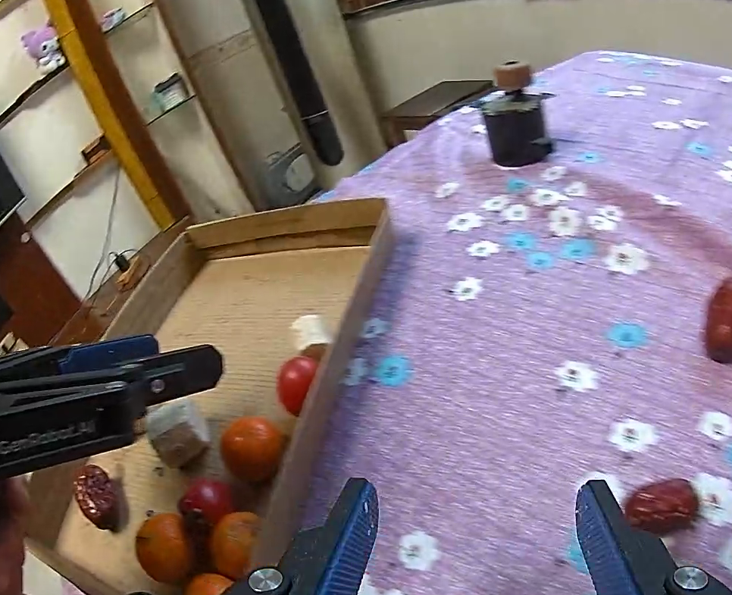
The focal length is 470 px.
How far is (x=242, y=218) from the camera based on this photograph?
0.392 meters

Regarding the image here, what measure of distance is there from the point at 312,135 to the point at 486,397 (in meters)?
1.931

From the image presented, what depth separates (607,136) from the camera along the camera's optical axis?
393 mm

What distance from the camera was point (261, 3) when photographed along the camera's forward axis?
1601 millimetres

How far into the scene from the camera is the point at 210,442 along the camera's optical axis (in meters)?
0.262

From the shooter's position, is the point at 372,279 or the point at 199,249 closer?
the point at 372,279

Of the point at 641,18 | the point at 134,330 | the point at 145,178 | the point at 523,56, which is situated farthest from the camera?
the point at 145,178

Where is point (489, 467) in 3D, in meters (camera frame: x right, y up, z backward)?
(0.054, -0.076, -0.193)

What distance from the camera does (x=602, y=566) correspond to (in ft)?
0.257

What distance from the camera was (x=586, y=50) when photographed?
1200 millimetres

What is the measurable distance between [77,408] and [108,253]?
2.159m

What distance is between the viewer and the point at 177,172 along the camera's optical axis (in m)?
1.975

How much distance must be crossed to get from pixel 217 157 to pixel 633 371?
212.0 cm

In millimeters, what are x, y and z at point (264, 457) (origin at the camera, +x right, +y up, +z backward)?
(-53, -77, -221)

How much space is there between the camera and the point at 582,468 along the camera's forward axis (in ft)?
0.571

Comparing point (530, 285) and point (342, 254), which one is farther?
point (342, 254)

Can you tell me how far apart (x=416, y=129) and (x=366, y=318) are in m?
1.378

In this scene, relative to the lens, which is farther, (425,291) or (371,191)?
(371,191)

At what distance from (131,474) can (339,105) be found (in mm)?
1895

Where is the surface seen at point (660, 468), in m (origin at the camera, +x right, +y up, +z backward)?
(0.122, -0.070, -0.158)

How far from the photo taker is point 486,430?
0.209 metres

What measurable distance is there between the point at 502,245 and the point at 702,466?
7.92 inches

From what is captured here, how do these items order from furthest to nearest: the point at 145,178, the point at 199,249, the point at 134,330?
the point at 145,178 → the point at 199,249 → the point at 134,330
